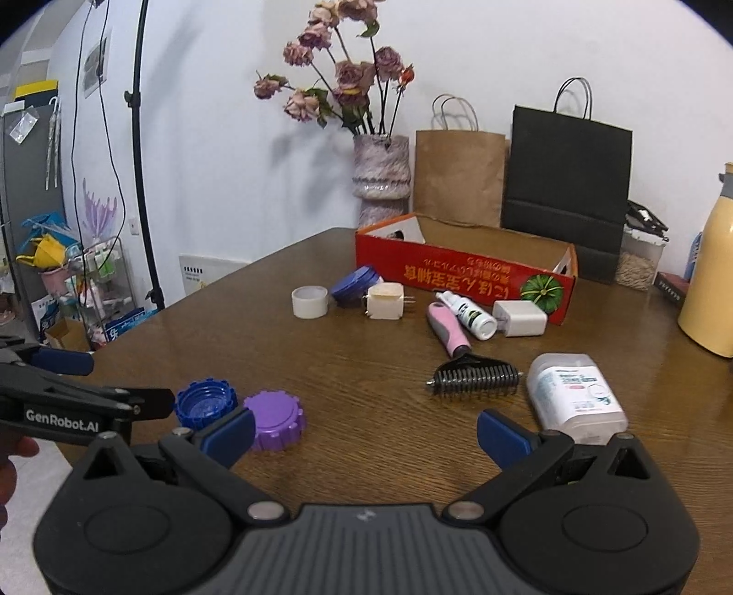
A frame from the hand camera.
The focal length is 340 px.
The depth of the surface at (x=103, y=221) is 1.388 m.
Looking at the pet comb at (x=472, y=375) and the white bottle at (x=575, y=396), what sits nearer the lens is the white bottle.
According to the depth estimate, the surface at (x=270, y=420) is 0.231 m from the camera.
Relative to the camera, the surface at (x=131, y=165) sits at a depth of 1.123 m.
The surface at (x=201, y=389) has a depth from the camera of 0.251 m.
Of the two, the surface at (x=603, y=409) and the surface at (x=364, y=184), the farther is the surface at (x=364, y=184).
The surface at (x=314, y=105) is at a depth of 0.571 m.
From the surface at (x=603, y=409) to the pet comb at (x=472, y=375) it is 0.114 m.
